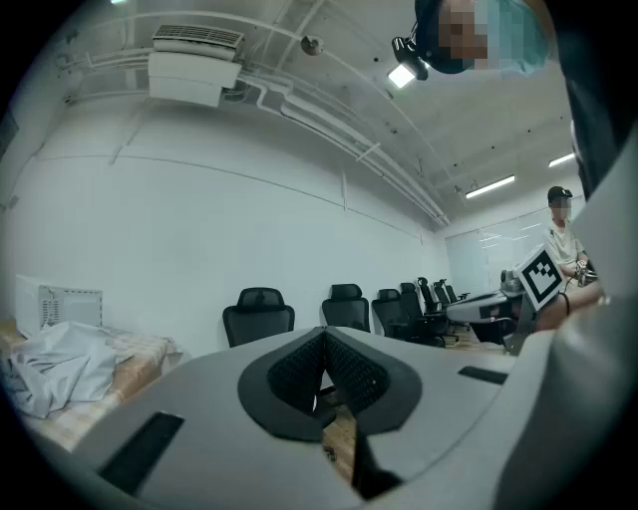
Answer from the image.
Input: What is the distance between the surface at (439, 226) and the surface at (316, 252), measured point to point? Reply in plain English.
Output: It comes to 430 centimetres.
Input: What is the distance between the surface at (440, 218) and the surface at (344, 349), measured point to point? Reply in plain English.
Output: It comes to 449 centimetres.
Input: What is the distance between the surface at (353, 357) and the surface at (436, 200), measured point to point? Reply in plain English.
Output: It comes to 450 centimetres.
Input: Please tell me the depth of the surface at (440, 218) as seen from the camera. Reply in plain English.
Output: Its depth is about 324 centimetres.
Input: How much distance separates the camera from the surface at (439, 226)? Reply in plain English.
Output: It's about 379 centimetres away.
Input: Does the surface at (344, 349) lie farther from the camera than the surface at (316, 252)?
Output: nope
